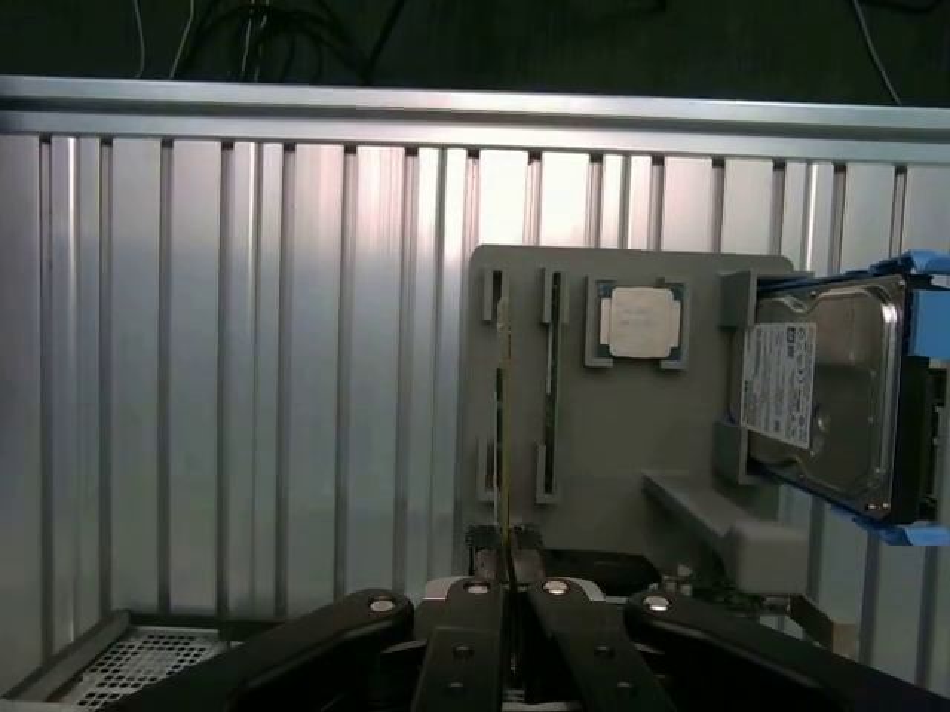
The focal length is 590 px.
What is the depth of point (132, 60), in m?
1.214
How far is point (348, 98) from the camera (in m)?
0.375
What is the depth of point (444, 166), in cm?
38.0
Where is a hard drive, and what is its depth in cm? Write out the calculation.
Location: (833, 399)
Edge pixels: (832, 503), (840, 278)
Size in pixels = √((840 - 832)² + (503 - 278)²) = 225 px
Real size ≈ 10.4 cm
Distance = focal length × real size / size in pixels = 590 × 10.4 / 225 = 27.3 cm
